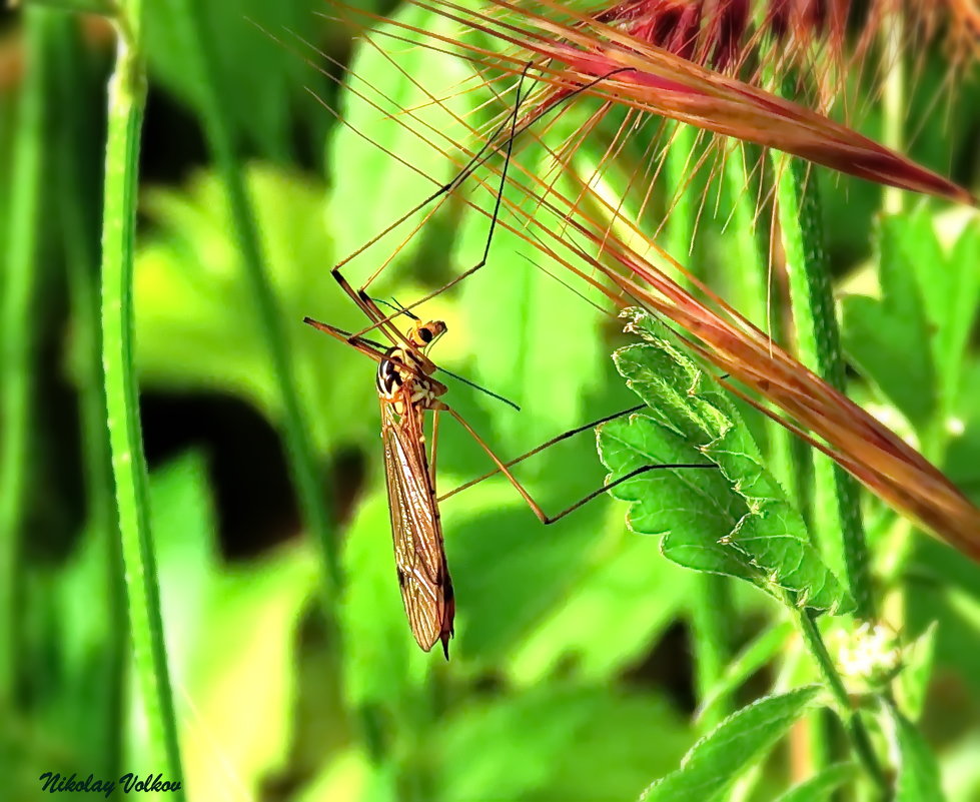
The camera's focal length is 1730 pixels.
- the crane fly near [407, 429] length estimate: 4.2 centimetres
